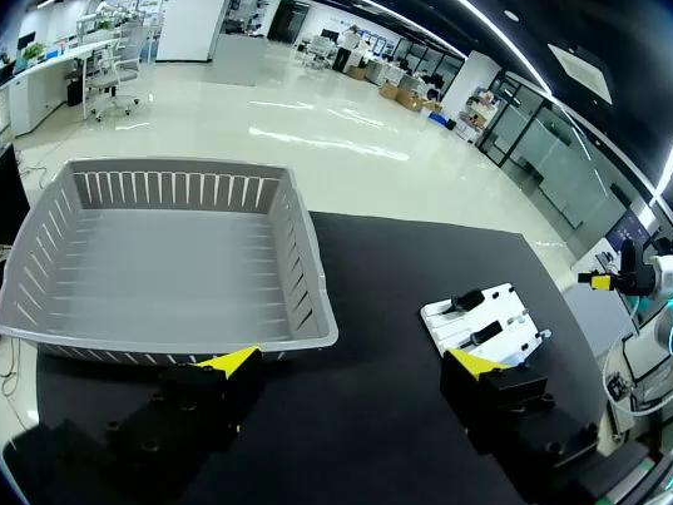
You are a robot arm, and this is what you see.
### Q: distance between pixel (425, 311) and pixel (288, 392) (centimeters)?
The distance is about 21.8 centimeters.

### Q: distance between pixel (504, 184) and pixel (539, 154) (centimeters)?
The distance is about 157.0 centimeters.

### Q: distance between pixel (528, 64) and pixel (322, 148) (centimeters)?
The distance is about 441.4 centimeters.

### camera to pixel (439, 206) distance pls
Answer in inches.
About 90.3 inches from the camera.

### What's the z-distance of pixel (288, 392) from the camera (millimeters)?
The depth is 223 millimeters.

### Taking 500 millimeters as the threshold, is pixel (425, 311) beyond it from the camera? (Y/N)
N

